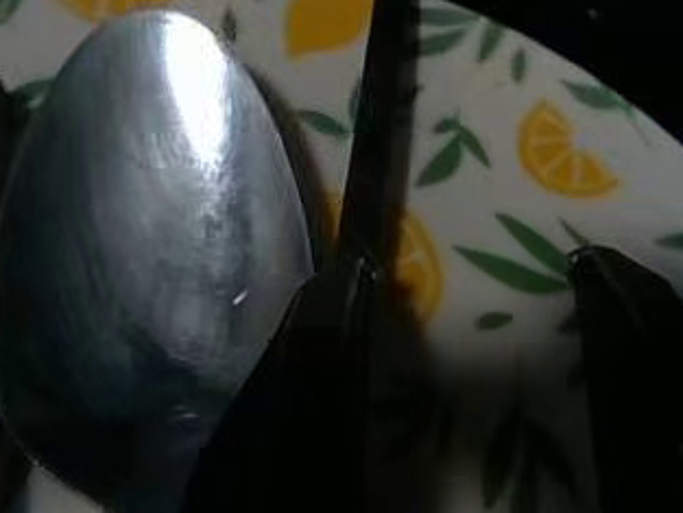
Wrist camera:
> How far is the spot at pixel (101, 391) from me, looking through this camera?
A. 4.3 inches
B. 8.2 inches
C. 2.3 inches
A. 4.3 inches
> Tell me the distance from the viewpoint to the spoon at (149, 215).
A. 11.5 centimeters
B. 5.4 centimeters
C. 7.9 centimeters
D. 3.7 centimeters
A. 11.5 centimeters
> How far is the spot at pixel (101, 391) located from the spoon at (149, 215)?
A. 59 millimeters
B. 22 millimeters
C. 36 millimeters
B. 22 millimeters
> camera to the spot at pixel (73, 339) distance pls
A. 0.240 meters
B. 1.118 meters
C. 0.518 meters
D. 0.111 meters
D. 0.111 meters
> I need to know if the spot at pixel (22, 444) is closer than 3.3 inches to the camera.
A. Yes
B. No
B. No
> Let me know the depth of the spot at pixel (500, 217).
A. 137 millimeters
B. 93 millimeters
A. 137 millimeters
